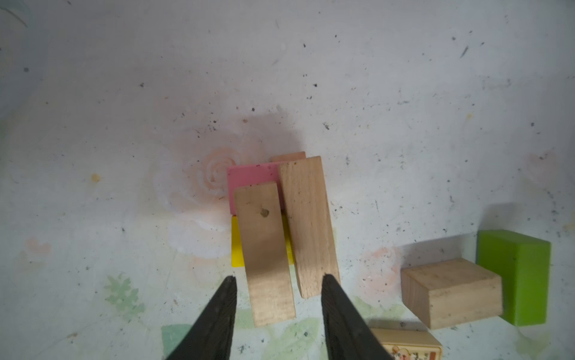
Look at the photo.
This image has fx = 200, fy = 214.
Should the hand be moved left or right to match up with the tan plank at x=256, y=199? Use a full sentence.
Measured against the claw, the tan plank at x=256, y=199 lies left.
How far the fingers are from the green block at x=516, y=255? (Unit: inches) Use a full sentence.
The distance separating the green block at x=516, y=255 from the fingertips is 7.4 inches.
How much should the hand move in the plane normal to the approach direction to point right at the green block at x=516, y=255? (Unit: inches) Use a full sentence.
The alignment correction needed for the green block at x=516, y=255 in the end effector's frame is 7.1 inches right and 1.3 inches down.
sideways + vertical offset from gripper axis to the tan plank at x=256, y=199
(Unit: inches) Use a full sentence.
In the gripper's own frame, pointing the fingers straight at the tan plank at x=256, y=199 calls for a shift of 0.5 inches left and 1.0 inches up.
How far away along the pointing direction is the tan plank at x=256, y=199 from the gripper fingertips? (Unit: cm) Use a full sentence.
Only counting the approach direction, the tan plank at x=256, y=199 is forward of the fingertip plane by 3.5 centimeters.
